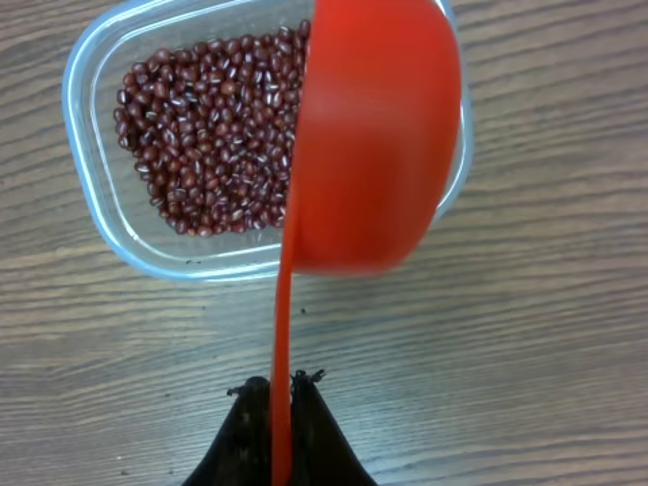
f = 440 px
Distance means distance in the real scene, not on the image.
Operator: How much distance lies between the spot at <269, 107> and the spot at <459, 385>, point to point? Roughly is fine.
Robot: 19 cm.
Operator: How much distance lies between the spot at <216, 151> and the spot at <605, 255>, point to point? Roughly is fine.
Robot: 22 cm.
Operator: How much distance lies between the spot at <543, 46> and the spot at <570, 440>, point to point? Roughly is fine.
Robot: 23 cm.
Operator: Is it more than 20 cm from the camera to the spot at <570, 440>? Reply YES or NO.
Robot: YES.
